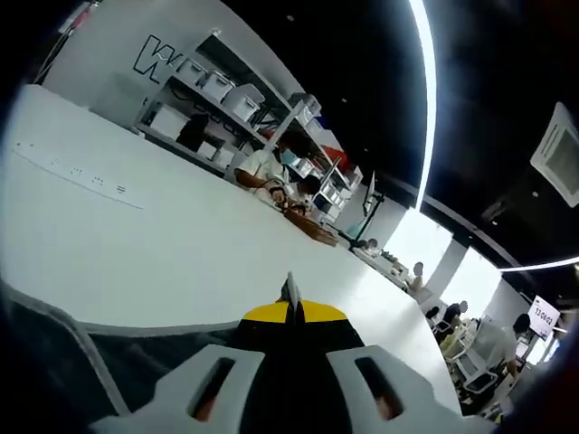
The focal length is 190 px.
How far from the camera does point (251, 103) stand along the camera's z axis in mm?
1767

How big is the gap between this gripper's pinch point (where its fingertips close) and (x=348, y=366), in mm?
78

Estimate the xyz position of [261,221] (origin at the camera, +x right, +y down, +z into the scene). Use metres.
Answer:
(-0.103, 0.015, 0.617)

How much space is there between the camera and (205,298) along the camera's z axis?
0.153 m

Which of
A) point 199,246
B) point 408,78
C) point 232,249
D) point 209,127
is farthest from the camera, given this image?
point 209,127

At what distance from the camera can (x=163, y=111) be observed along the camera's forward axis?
1368mm

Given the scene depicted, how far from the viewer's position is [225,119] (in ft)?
7.114

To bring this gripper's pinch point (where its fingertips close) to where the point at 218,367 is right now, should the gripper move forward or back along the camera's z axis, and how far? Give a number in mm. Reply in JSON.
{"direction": "back", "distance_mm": 72}

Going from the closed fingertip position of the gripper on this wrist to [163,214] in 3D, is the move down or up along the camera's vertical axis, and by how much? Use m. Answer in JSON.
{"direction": "up", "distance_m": 0.053}

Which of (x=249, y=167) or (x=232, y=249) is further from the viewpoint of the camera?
(x=249, y=167)

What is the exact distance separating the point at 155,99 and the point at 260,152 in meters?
1.625

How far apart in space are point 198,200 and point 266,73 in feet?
9.177

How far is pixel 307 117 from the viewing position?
251.9 cm

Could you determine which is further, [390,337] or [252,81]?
[252,81]

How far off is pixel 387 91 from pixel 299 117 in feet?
4.400

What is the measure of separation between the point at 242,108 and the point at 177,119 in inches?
28.11

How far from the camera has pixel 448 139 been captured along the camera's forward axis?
2045 millimetres

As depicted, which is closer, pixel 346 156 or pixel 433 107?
pixel 433 107

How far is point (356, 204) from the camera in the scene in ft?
19.080

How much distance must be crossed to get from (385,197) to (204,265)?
6.199 m

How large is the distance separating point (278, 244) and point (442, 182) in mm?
4258

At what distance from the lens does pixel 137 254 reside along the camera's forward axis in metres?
0.134

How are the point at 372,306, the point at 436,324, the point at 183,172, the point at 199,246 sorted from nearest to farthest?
the point at 199,246 → the point at 372,306 → the point at 183,172 → the point at 436,324

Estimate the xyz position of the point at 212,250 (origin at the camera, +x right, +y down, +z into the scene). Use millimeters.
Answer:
(-112, 47, 247)

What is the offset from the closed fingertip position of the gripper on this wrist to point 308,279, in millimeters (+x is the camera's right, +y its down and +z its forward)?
(34, 78, 247)

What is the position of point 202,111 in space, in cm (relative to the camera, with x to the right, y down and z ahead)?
(-116.8, -135.5, 200.1)

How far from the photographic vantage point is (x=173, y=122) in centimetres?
153.6
